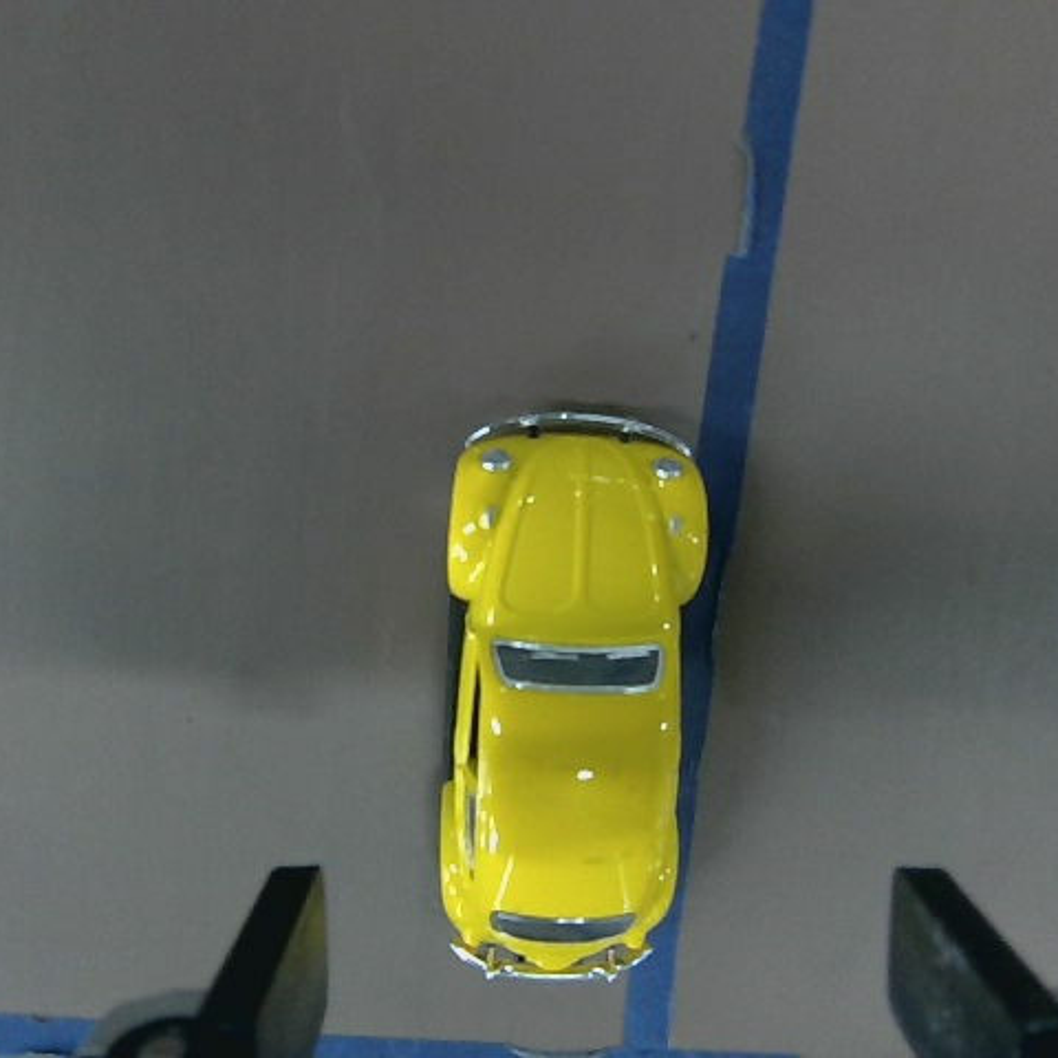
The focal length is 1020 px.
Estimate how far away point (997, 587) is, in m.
0.213
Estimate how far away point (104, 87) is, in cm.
18.7
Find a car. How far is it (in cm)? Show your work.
Pixel: (578, 512)
Edges: (565, 980), (581, 413)
Apparent size = √((581 - 565)² + (980 - 413)²) = 567 px
Real size ≈ 10.9 cm
Depth = focal length × real size / apparent size = 1020 × 10.9 / 567 = 19.6 cm
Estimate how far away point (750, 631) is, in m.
0.212
